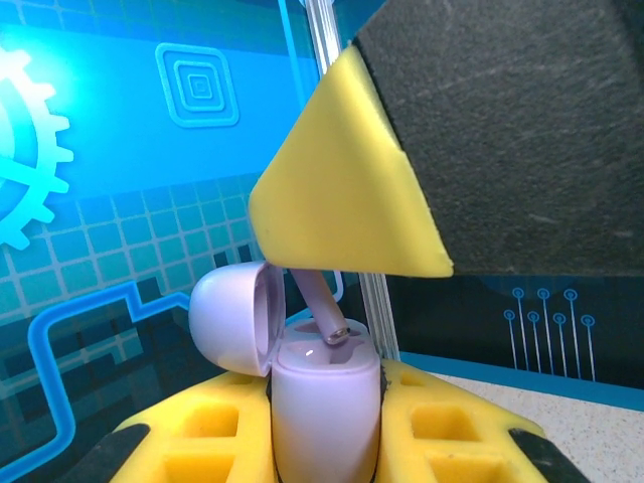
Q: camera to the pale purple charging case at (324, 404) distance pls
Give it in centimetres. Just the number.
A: 6.8
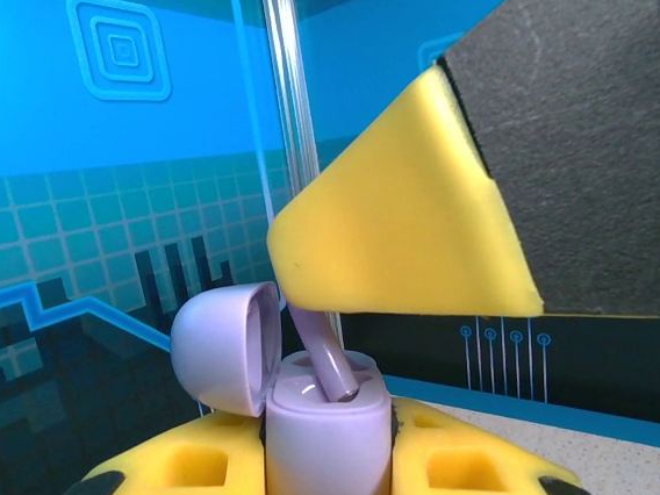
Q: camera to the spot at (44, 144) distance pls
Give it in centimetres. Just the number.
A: 46.8
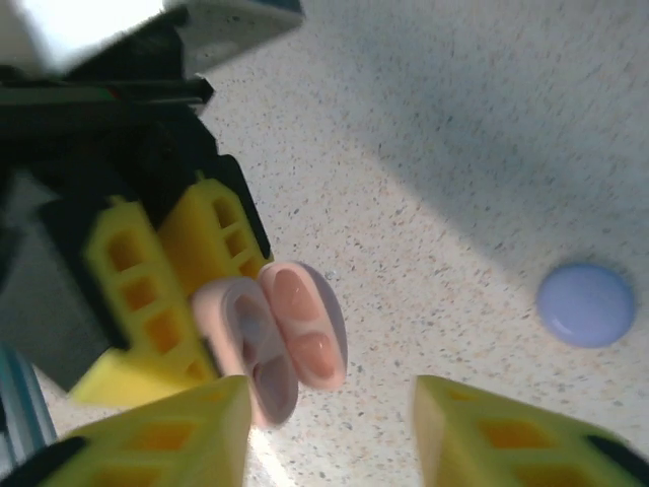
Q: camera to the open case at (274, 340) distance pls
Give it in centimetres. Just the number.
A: 12.4
